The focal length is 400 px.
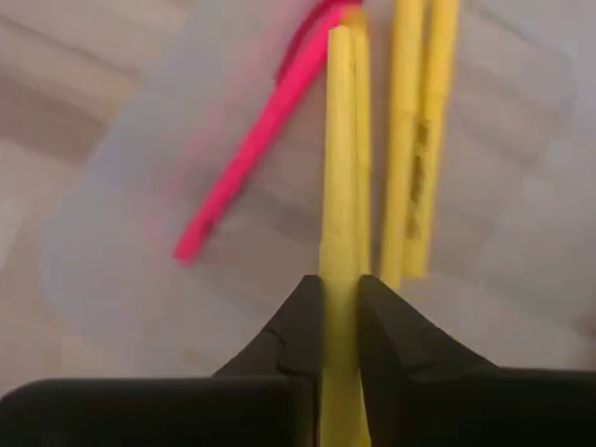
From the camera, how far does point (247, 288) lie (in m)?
0.184

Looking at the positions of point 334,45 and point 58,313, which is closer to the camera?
point 334,45

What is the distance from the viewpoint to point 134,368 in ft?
0.597

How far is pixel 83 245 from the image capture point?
183mm

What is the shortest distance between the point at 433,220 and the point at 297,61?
0.308 feet

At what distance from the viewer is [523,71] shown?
0.617 ft

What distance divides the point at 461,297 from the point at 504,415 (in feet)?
0.513

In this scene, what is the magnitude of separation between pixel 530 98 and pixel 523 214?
54 mm

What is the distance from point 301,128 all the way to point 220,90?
4.1 cm

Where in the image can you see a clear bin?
(127, 211)

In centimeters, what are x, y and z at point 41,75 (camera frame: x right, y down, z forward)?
(-11.8, -6.8, 18.3)

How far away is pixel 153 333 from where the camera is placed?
0.183 m

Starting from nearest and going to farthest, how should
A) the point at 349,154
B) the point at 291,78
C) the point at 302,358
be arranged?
the point at 302,358, the point at 349,154, the point at 291,78

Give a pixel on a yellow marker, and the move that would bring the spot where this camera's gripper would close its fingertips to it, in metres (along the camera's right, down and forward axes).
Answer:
(338, 162), offset (0.002, -0.038, 0.012)

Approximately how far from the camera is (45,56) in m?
0.184

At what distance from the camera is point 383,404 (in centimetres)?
7.4

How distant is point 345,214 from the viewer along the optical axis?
114mm

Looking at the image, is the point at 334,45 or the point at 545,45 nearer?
the point at 334,45

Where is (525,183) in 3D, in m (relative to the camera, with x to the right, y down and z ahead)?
(0.106, -0.019, 0.187)
